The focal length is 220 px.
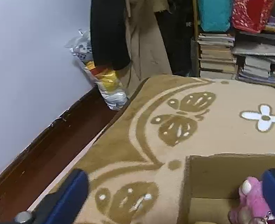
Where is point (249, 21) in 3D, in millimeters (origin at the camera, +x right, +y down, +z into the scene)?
(505, -428, 835)

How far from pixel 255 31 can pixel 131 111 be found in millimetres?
734

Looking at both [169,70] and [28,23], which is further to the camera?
[169,70]

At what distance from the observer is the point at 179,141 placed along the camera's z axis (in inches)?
16.58

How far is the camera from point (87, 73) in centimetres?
130.2

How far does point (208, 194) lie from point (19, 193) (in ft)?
3.369

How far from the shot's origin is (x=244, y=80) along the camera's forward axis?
1.083 metres

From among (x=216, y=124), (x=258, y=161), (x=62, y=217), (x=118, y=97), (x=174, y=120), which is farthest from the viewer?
(x=118, y=97)

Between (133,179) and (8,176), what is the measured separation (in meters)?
0.915

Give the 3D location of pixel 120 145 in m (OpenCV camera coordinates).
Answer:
(-0.037, 0.070, 0.455)

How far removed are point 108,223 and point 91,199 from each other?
5.8 centimetres

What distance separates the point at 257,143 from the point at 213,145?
0.274 ft

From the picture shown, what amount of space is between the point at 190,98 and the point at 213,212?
32.0cm

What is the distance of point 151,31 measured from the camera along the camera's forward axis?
106.6cm

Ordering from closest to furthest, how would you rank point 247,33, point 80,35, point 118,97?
point 247,33, point 80,35, point 118,97

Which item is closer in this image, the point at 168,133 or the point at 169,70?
the point at 168,133

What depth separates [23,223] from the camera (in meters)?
0.067

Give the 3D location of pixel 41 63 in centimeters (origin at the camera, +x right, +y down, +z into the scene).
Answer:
(-51.1, -24.3, 102.8)

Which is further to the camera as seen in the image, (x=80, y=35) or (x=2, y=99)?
(x=80, y=35)

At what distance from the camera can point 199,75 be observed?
1207mm

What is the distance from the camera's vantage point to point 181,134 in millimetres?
435

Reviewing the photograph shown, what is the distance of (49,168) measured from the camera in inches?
41.99

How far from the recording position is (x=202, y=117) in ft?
1.500
